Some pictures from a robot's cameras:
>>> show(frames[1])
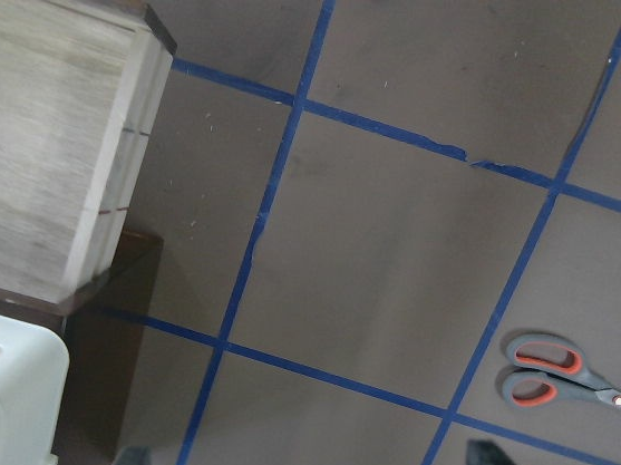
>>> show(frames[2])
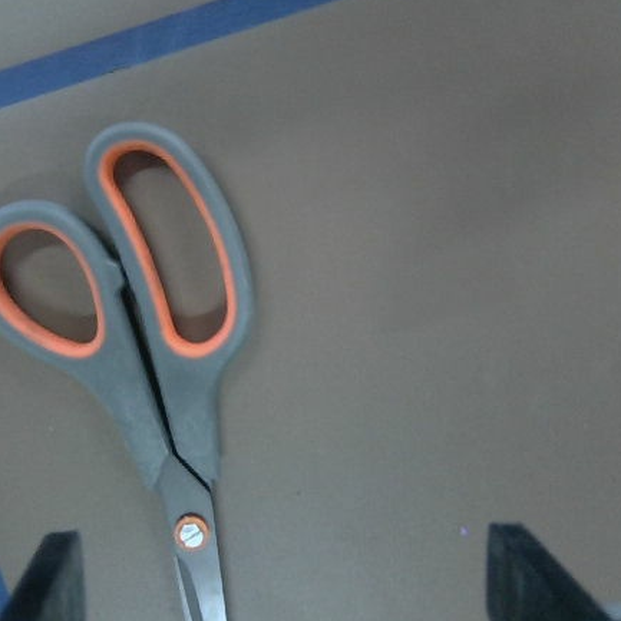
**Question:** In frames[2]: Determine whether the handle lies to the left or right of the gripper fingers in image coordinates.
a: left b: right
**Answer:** a

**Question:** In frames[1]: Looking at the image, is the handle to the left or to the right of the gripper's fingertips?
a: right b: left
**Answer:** a

